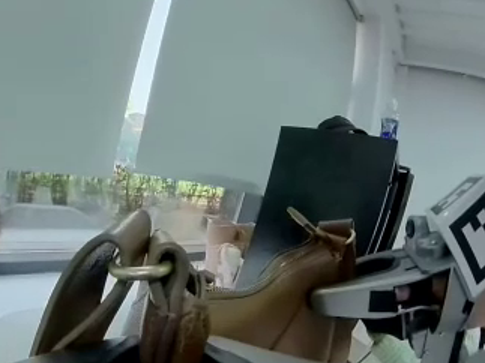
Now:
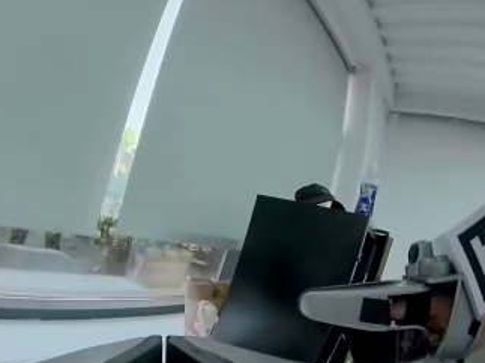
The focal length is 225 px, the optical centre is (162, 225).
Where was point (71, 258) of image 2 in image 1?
[85, 214]
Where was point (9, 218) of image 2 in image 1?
[21, 162]
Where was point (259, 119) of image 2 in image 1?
[272, 59]
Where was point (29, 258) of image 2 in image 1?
[42, 216]
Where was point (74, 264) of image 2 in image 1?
[88, 219]
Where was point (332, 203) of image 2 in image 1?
[358, 132]
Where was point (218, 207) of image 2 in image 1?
[236, 148]
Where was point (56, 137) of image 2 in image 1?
[67, 72]
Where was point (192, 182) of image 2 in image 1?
[210, 120]
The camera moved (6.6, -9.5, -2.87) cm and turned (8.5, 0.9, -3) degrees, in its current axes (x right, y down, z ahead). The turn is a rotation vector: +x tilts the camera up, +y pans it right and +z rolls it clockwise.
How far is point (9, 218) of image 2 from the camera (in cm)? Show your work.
In image 1: (21, 162)
Lens distortion: too large to triangulate
Depth by eye ≈ 61.3 cm
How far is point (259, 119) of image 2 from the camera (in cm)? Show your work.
In image 1: (272, 59)
Lens distortion: too large to triangulate
Depth by eye ≈ 99.5 cm
